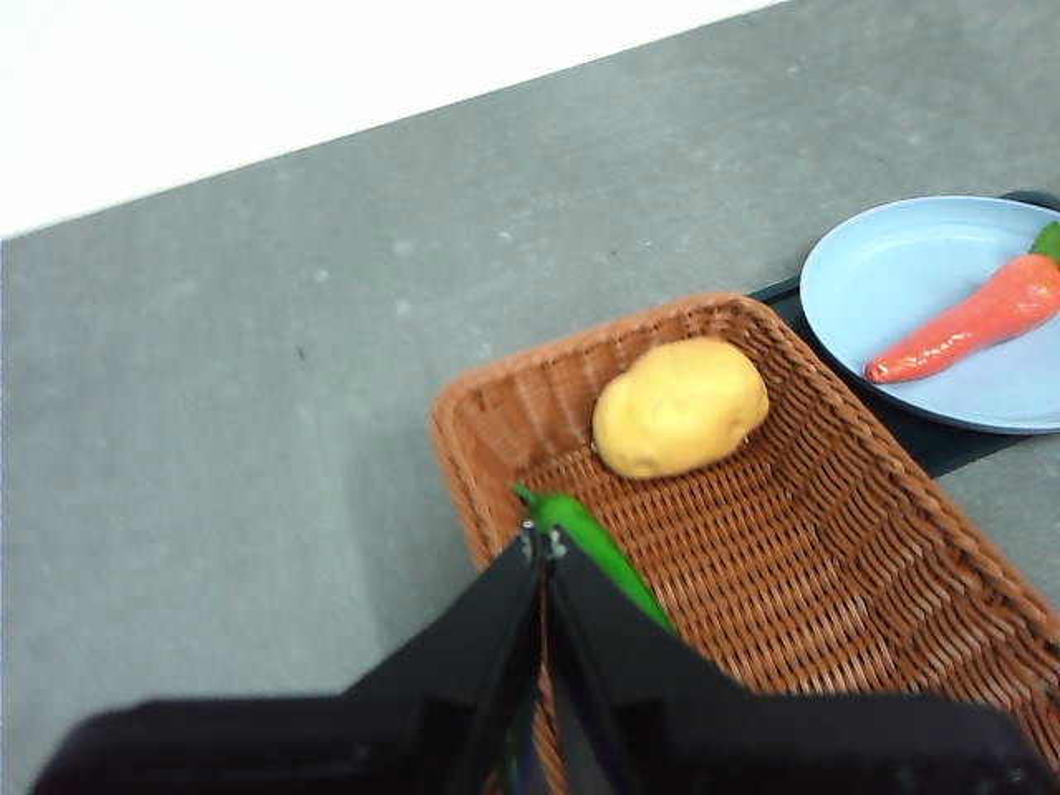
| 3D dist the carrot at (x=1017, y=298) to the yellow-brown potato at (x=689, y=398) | 22 centimetres |
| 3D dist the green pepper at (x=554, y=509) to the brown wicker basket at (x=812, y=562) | 13 centimetres |
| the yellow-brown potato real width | 9 centimetres |
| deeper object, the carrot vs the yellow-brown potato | the carrot |
